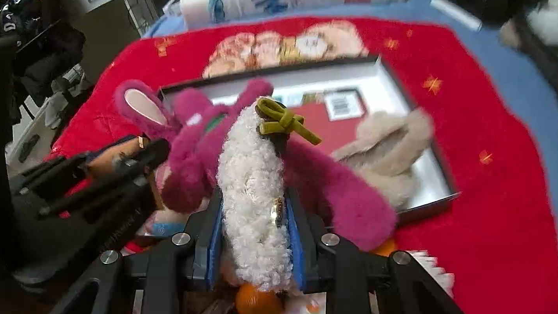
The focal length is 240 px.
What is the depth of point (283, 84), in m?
0.317
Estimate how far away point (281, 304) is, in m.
0.130
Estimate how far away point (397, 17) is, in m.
0.433
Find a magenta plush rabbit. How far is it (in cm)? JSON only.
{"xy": [196, 129], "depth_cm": 21.7}
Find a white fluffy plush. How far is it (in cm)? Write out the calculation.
Position in the image: (250, 167)
Opposite edges: (223, 200), (283, 195)
Size in pixels = sqrt((283 - 223)**2 + (200 - 195)**2) = 60 px
True size ~ 2.6 cm
Depth = focal length * true size / size in pixels = 240 * 2.6 / 60 = 10.4 cm
